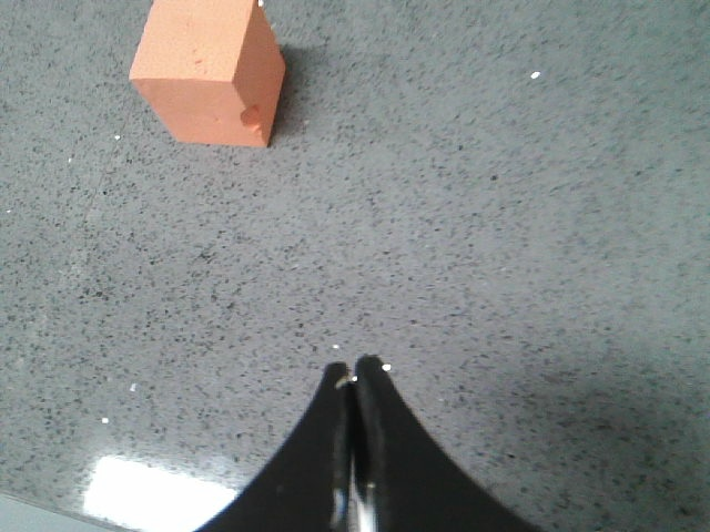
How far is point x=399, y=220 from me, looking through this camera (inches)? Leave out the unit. 12
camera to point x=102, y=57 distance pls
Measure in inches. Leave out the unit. 15
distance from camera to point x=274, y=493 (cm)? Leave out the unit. 7
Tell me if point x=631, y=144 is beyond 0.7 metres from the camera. no
